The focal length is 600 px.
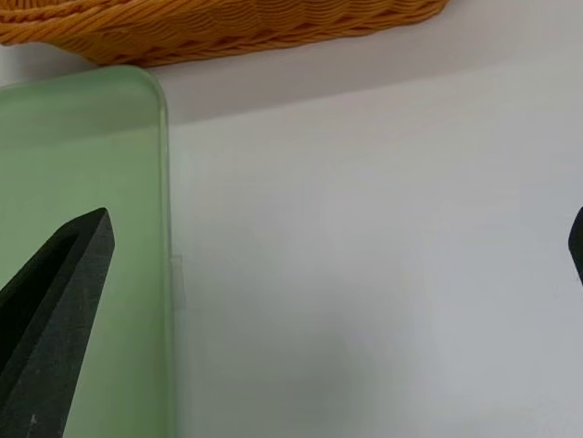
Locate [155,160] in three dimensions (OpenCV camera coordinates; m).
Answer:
(-0.081, -0.035, 0.359)

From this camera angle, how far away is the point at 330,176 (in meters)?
0.339

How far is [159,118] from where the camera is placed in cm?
37.0

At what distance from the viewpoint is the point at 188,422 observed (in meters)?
0.293

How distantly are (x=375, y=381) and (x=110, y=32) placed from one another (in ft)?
0.719

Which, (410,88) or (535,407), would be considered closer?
(535,407)

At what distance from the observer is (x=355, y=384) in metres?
0.289

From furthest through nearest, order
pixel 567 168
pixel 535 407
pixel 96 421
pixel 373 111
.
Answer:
1. pixel 373 111
2. pixel 567 168
3. pixel 96 421
4. pixel 535 407

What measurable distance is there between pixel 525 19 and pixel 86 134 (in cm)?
27.4

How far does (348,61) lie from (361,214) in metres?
0.103

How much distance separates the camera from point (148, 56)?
0.375 m

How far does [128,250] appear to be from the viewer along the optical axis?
33.7cm

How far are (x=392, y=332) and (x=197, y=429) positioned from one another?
10.7 cm

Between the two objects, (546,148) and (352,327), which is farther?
(546,148)

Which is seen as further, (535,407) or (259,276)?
(259,276)

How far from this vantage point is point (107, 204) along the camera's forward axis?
0.351 metres

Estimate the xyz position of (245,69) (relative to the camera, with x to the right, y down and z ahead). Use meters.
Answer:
(-0.029, -0.092, 0.379)

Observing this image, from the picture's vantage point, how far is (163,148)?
358 mm

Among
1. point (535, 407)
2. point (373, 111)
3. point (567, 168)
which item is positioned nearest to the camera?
point (535, 407)

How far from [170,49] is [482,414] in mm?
270

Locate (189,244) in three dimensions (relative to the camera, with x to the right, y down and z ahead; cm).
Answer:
(-5.7, 1.4, 33.4)

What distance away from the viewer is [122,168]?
1.181 ft

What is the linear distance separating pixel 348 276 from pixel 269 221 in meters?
0.054
